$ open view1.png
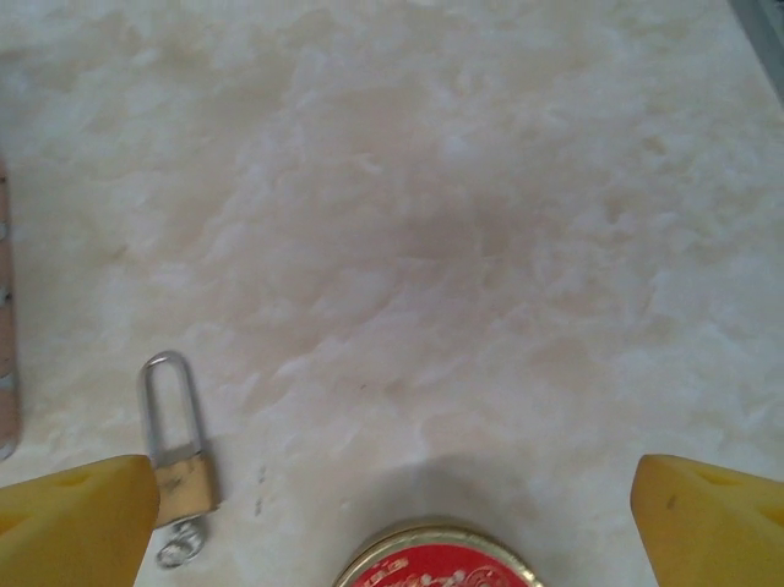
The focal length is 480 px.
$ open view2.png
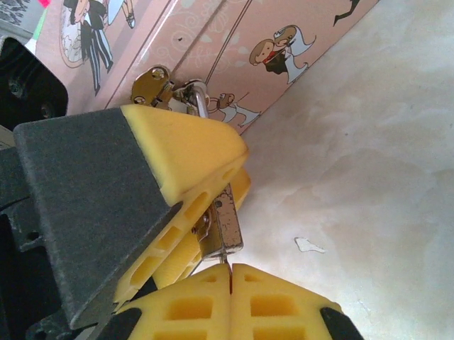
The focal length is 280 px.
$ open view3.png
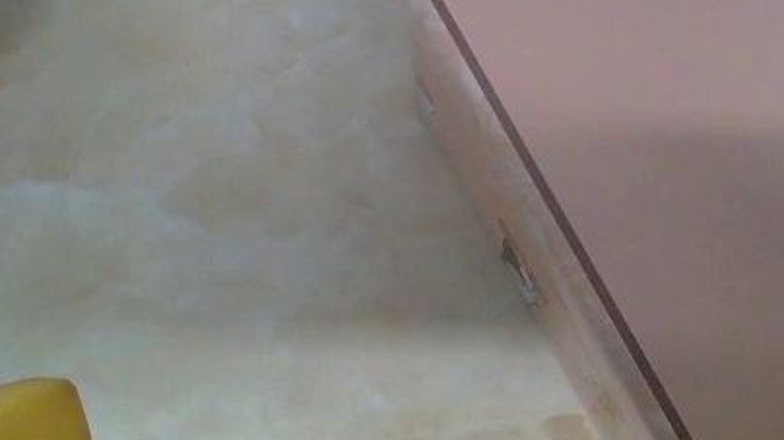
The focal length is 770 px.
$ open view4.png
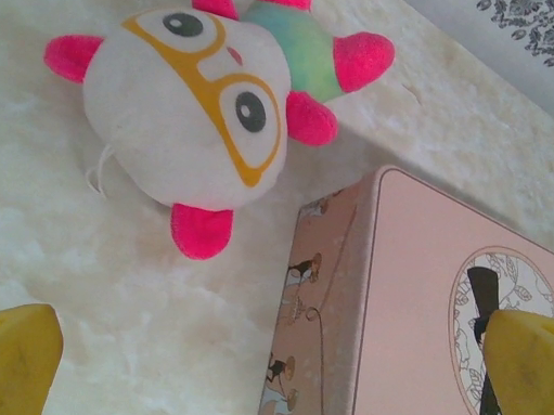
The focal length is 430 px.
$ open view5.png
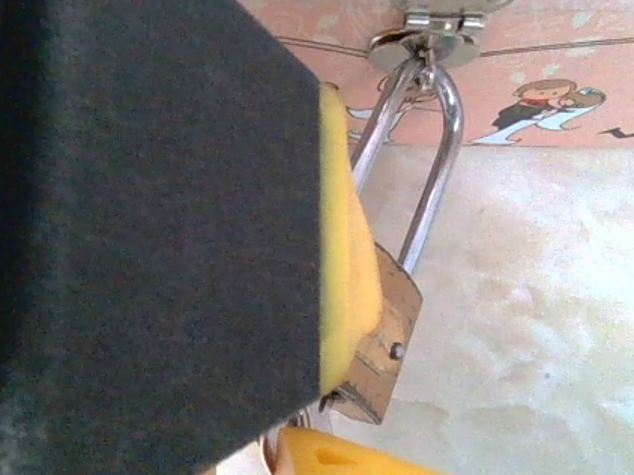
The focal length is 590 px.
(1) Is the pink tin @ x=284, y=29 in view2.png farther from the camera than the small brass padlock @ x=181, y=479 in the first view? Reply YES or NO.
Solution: NO
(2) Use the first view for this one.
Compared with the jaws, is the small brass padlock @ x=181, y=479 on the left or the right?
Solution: left
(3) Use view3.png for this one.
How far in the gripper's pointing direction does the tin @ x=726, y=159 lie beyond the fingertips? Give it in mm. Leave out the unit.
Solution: 24
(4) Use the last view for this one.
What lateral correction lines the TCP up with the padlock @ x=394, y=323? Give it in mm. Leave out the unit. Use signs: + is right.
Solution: 26
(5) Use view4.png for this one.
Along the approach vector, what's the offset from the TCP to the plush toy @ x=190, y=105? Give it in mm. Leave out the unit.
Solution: 129
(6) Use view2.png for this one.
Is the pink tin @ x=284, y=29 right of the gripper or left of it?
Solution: right
